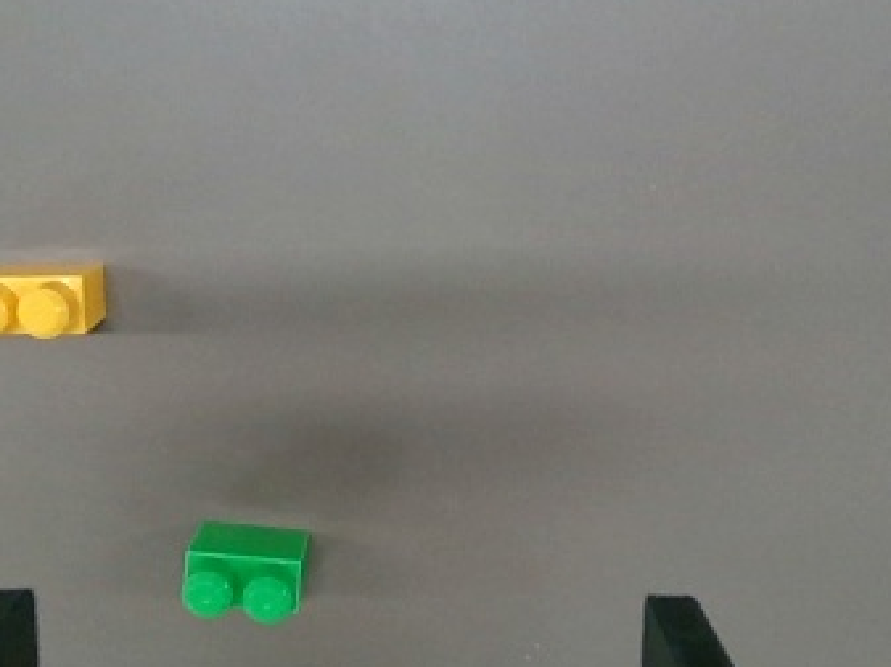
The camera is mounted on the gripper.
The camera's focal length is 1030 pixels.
If a push sent the green brick at (252, 567) sliding toward the small yellow-orange plastic block at (46, 303), which direction would it head from the camera's viewpoint, right or left?
[1] right [2] left
Answer: 2
If someone viewed this photo upside down, would the small yellow-orange plastic block at (46, 303) look lower than the green brick at (252, 567) to them?
[1] yes [2] no
Answer: 1
From the camera's view, which way would the small yellow-orange plastic block at (46, 303) have to be slid to move it away from the gripper, right or left?
[1] right [2] left
Answer: 2
Suppose the green brick at (252, 567) gets bumped leftward in the photo. Does that move it toward the centre?
[1] yes [2] no
Answer: 2
In a y-up frame laid over the photo, is the y component of the offset vector from the green brick at (252, 567) toward the small yellow-orange plastic block at (46, 303) positive or negative?
[1] negative [2] positive
Answer: 2
